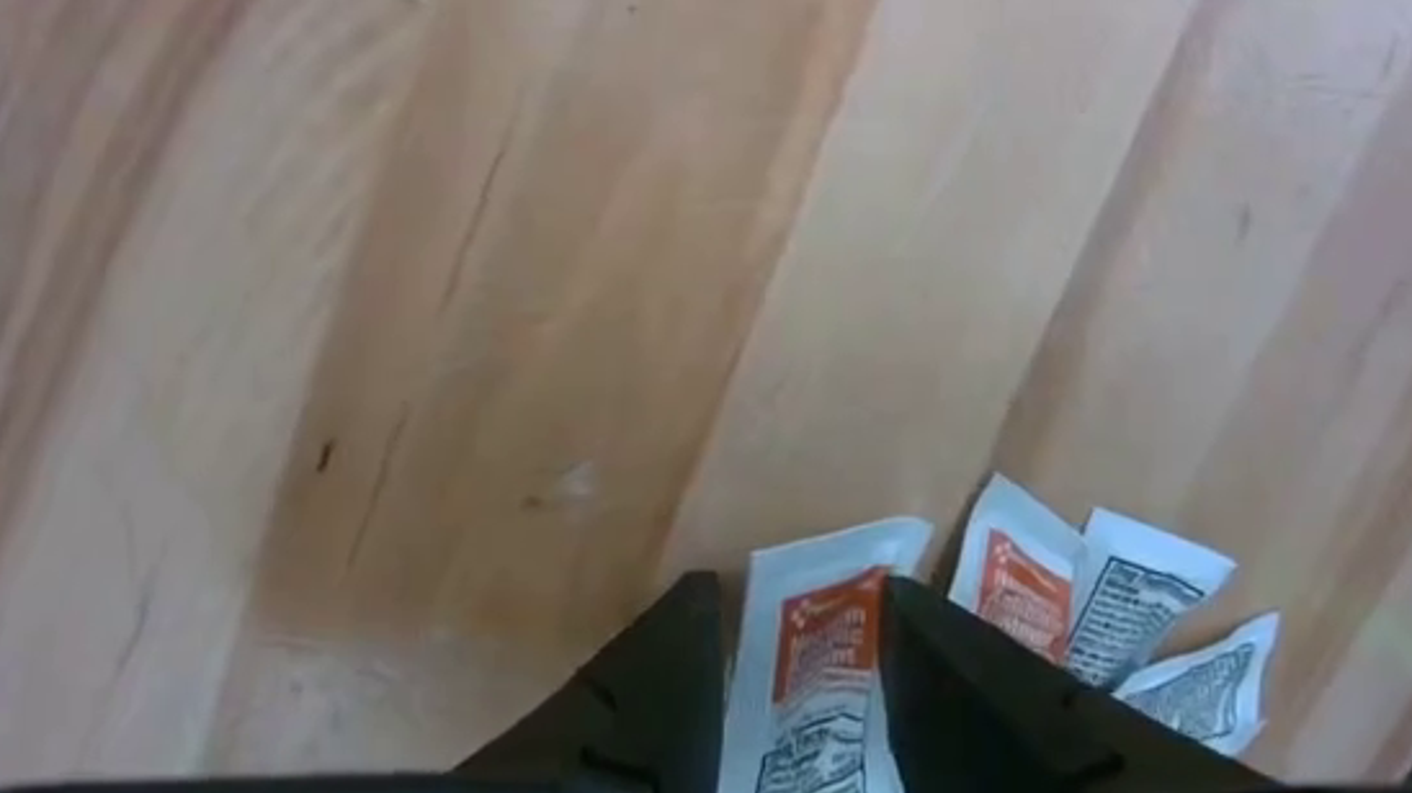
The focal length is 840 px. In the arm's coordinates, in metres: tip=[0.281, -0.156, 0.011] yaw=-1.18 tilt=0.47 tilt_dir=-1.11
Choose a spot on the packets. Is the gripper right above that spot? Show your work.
Packets: at (807, 727)
Spot straight below the gripper: (790, 595)
Gap right in the picture ≈ 0.004 m
Gap up in the picture ≈ -0.022 m
Picture right, in the arm's axes = (cos(yaw), sin(yaw)) = (cos(-1.18), sin(-1.18)) = (0.381, -0.925)
Picture up, in the arm's axes = (-sin(yaw), cos(yaw)) = (0.925, 0.381)
Move = gap right × picture right + gap up × picture up = 0.004 × (0.381, -0.925) + (-0.022) × (0.925, 0.381) = (-0.019, -0.012) m
New position = tip + move = (0.281, -0.156) + (-0.019, -0.012) = (0.262, -0.168) m
Length of the move = √((-0.019)² + (-0.012)²) = 0.022 m
Lined up (within 0.02 m)? 0.022 ≥ 0.02, so no
